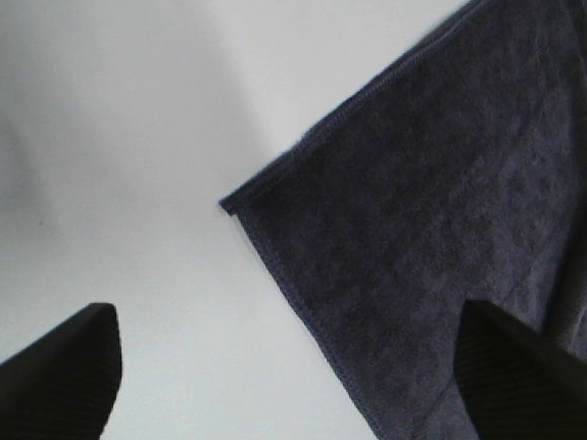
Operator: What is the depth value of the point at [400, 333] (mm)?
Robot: approx. 256 millimeters
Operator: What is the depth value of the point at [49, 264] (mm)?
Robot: approx. 160 millimeters
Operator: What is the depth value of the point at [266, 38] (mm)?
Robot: approx. 191 millimeters
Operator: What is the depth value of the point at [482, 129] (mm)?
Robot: approx. 270 millimeters
